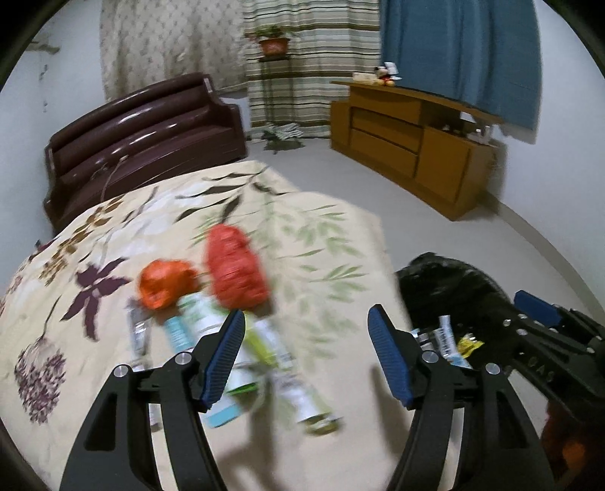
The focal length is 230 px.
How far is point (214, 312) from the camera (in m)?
0.153
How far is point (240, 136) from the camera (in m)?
1.854
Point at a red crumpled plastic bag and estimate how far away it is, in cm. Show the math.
Position in the image: (231, 270)
Endpoints: (209, 275), (260, 261)
Size in pixels = √((260 − 209)² + (275 − 261)²) = 53 px
Physical size ≈ 4.1 cm
Distance = focal length × physical size / size in pixels = 230 × 4.1 / 53 = 17.8 cm
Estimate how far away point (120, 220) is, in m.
0.316
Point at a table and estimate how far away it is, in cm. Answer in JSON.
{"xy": [333, 234], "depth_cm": 23.6}
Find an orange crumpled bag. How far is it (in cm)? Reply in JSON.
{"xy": [164, 283], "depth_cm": 16.5}
